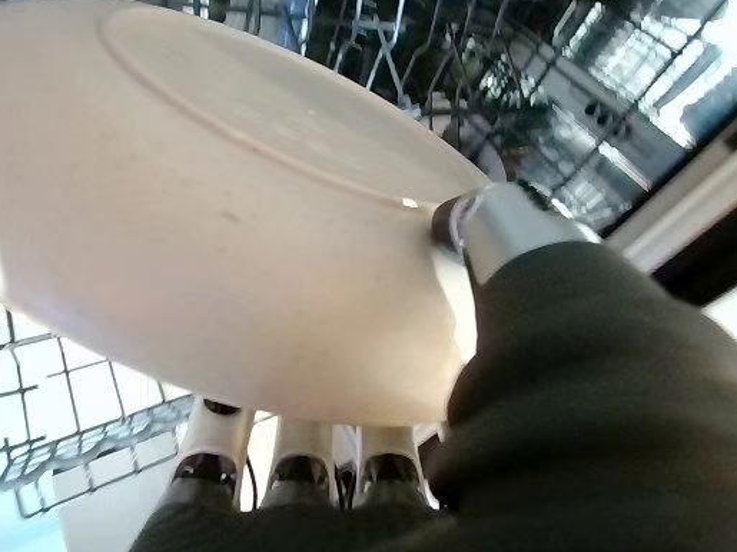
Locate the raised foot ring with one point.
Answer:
(272, 110)

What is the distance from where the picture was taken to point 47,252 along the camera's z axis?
0.276 ft

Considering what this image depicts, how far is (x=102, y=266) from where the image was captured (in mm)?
85

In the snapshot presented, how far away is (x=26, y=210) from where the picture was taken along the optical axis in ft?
0.276

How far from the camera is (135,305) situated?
0.282 feet

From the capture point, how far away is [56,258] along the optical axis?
3.32 inches

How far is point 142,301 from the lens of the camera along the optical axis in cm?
8.6

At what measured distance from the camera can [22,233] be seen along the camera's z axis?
84 mm
